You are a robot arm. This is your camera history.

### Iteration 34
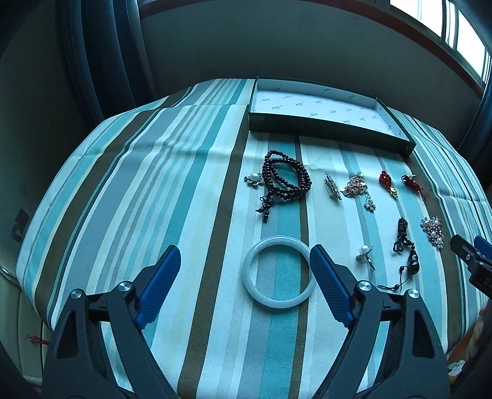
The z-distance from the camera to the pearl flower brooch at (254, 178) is 22.0 centimetres.

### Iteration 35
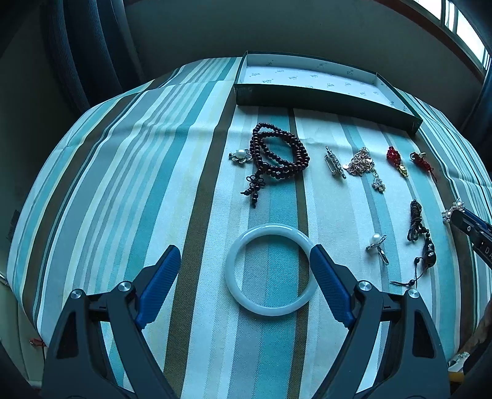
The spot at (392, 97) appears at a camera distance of 26.5 centimetres.
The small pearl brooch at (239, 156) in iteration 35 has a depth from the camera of 18.2 centimetres.
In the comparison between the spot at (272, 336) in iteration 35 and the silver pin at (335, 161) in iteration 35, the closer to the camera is the spot at (272, 336) in iteration 35.

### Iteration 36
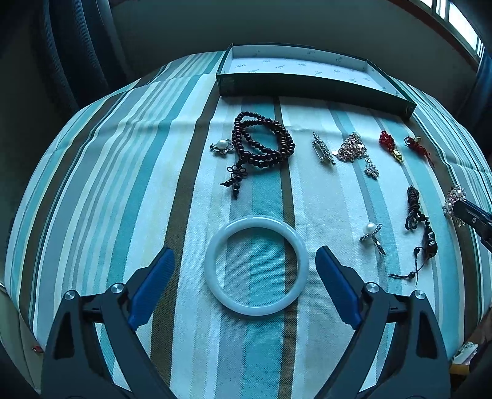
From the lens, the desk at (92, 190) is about 15.9 centimetres away.
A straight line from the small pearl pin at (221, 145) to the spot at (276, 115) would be 8.0 centimetres long.
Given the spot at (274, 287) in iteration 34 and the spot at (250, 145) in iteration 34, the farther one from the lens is the spot at (250, 145) in iteration 34.
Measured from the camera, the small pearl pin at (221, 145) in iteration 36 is 17.0 centimetres away.
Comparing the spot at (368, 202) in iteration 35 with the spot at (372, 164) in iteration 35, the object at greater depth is the spot at (372, 164) in iteration 35.
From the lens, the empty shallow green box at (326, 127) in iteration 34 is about 26.0 centimetres away.
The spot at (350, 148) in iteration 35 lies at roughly 19.1 centimetres from the camera.
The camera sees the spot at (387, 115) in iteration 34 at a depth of 32.4 centimetres.
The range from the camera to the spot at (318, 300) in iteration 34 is 14.0 centimetres.
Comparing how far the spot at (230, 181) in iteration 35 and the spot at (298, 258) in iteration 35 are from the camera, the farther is the spot at (230, 181) in iteration 35.
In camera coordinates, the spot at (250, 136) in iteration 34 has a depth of 28.2 centimetres.
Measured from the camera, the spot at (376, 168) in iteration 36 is 15.8 centimetres away.
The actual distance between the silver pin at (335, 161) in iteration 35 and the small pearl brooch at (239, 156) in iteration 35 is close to 9.4 centimetres.
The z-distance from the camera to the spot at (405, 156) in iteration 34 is 26.3 centimetres.
